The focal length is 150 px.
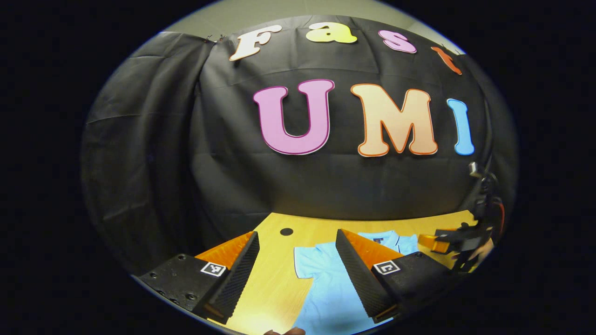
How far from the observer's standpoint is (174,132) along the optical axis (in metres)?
0.50

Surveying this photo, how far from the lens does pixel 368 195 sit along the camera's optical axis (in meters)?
0.50

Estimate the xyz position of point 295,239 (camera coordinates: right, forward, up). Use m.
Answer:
(-0.008, 0.471, -0.276)

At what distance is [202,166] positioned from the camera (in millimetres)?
624

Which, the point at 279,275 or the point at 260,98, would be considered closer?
the point at 279,275

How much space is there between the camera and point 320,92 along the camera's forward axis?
42.0 cm

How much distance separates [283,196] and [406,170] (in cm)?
49.5

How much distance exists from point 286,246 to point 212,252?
1.347 ft

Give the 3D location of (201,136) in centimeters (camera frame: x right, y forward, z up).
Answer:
(-47.1, 60.1, 19.0)

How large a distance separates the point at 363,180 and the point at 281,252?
394 millimetres

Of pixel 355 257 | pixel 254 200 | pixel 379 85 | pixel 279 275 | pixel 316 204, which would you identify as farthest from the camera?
pixel 254 200

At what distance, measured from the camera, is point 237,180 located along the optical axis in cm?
63.1

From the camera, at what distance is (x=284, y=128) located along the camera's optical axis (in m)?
0.50

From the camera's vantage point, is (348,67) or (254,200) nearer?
(348,67)

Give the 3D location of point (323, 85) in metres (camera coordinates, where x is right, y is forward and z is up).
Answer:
(0.084, 0.408, 0.312)

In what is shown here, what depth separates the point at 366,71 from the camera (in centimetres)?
38.5

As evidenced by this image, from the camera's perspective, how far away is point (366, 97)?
1.314 feet

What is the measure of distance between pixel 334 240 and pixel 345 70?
68.9cm

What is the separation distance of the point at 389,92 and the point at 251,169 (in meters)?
0.63

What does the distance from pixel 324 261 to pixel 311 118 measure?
0.51 meters

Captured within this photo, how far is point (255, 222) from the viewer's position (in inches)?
25.96

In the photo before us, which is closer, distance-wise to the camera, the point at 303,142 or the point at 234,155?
the point at 303,142

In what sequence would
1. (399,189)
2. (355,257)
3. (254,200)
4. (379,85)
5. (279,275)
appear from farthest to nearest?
(254,200)
(399,189)
(379,85)
(279,275)
(355,257)
